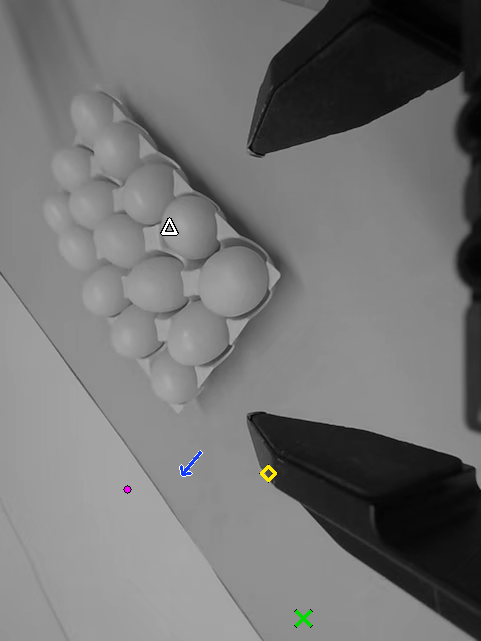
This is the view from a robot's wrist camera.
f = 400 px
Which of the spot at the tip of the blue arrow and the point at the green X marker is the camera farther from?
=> the spot at the tip of the blue arrow
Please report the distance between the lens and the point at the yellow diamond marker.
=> ~8.0 cm
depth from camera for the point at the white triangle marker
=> ~24.5 cm
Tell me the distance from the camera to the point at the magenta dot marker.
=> ~39.9 cm
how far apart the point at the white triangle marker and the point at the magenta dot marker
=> ~28.6 cm
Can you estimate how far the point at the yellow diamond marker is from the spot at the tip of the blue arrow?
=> ~28.3 cm
